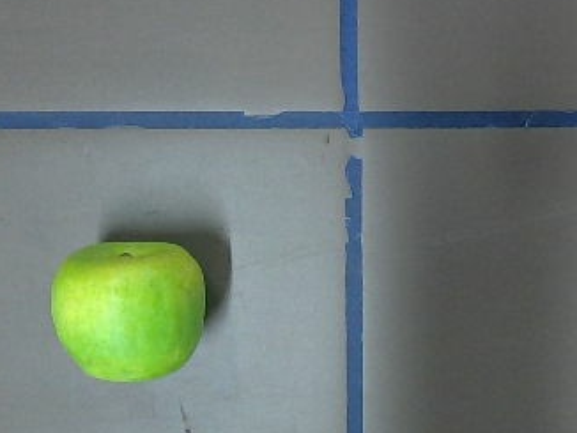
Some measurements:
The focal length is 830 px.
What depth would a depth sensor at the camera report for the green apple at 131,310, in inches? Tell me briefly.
Maybe 17.8 inches.

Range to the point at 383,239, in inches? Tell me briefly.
19.3 inches.

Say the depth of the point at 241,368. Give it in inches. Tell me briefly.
Estimated at 20.4 inches.

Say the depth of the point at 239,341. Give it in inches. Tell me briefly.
Approximately 20.2 inches.

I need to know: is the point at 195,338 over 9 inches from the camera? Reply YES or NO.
YES

